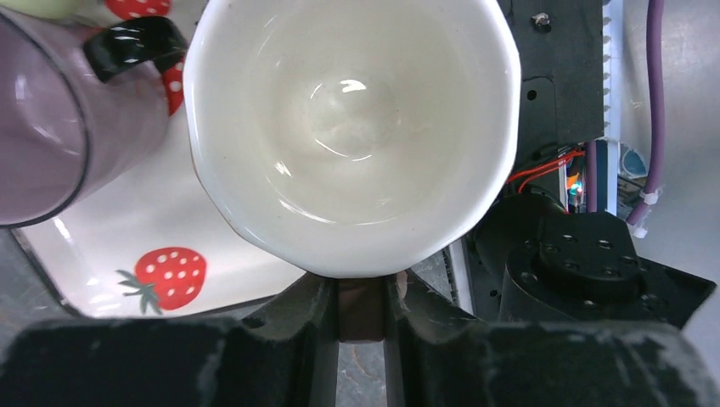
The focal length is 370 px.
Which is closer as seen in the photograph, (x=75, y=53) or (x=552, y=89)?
(x=75, y=53)

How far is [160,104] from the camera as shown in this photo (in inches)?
8.09

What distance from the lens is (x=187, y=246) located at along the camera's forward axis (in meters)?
0.25

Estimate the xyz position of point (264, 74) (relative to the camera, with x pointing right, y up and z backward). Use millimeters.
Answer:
(-27, 35, -99)

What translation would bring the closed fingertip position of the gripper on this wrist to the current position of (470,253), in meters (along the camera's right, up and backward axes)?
(0.079, -0.017, -0.118)

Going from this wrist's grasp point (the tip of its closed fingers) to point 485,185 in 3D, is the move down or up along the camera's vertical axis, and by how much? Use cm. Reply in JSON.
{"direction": "up", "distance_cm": 2.3}

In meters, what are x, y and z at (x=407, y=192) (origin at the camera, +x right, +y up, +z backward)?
(0.012, 0.003, -0.102)

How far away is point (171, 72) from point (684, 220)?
1.222 ft

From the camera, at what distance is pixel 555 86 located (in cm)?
22.7

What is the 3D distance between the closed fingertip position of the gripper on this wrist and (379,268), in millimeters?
57

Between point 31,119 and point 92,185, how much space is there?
4.39 inches

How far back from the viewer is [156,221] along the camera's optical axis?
24.5cm

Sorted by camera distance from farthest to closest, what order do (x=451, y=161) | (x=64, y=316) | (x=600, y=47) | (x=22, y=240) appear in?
(x=64, y=316) > (x=22, y=240) > (x=600, y=47) > (x=451, y=161)

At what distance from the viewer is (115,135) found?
0.16m

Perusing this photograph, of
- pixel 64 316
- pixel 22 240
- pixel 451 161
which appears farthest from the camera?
pixel 64 316

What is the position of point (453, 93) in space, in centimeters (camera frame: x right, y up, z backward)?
(2.3, 2.9, -9.5)

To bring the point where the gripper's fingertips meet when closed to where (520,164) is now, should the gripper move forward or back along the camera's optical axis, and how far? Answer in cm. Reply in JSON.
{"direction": "forward", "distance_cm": 9.5}

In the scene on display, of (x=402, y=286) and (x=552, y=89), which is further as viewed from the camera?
(x=552, y=89)

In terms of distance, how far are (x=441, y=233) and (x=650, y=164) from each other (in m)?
0.24

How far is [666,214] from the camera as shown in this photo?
0.27 meters

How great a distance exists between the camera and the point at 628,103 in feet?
0.79

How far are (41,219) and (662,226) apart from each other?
1.252ft

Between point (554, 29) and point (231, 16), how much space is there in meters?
0.20

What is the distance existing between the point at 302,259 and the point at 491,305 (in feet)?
0.77

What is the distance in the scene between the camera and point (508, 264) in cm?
15.6

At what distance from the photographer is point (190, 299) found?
26.3 cm
